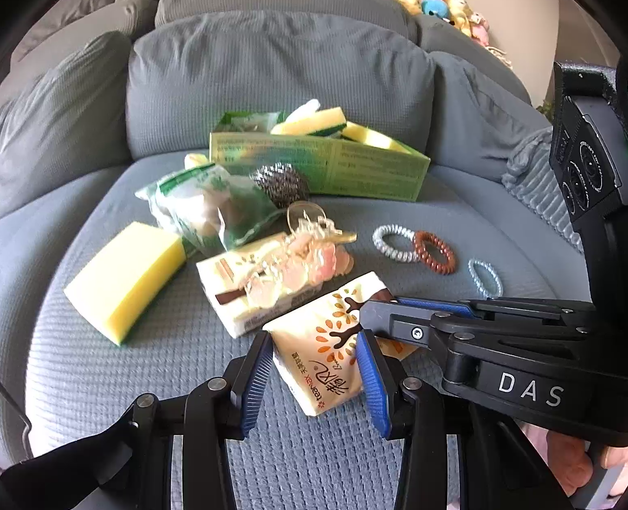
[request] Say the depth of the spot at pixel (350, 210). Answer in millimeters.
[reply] Its depth is about 271 millimeters.
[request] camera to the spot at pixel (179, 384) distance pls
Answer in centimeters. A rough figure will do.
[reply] The spot at pixel (179, 384) sits about 11 centimeters away.
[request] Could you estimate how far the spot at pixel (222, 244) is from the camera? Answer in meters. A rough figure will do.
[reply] Estimated at 0.17 meters.
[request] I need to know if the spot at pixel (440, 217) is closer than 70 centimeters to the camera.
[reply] Yes.
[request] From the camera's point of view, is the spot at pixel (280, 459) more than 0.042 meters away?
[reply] Yes.
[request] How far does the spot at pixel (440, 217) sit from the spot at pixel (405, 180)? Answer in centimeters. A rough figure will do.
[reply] Approximately 7 centimeters.
